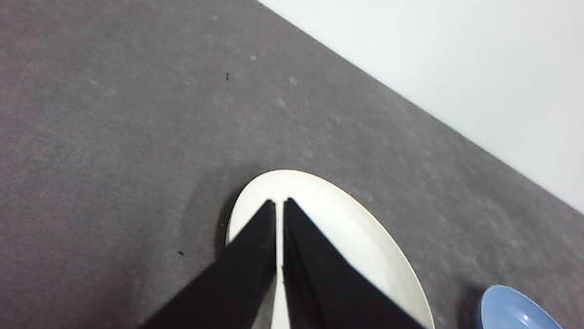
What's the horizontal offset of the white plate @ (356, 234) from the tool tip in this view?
7.2 cm right, approximately.
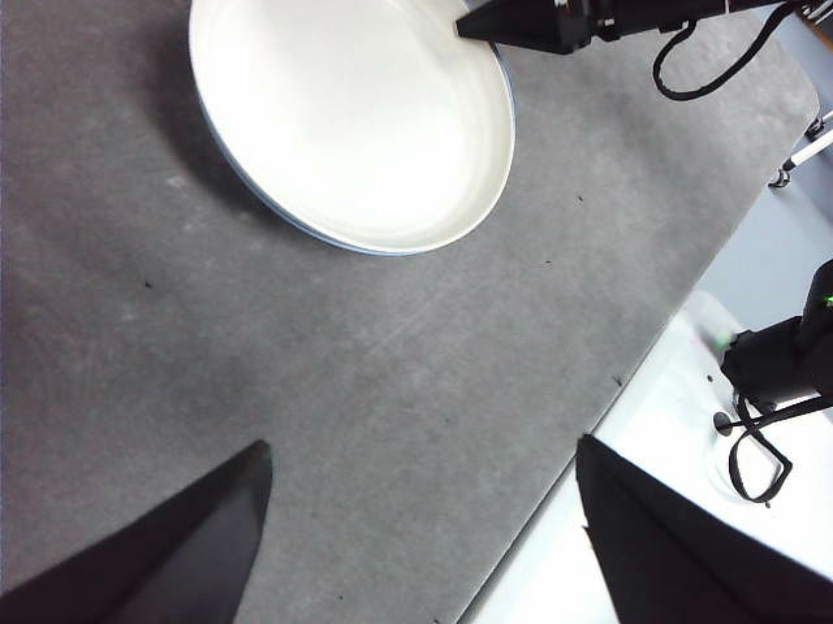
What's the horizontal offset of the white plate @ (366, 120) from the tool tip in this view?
4.2 cm left, approximately.
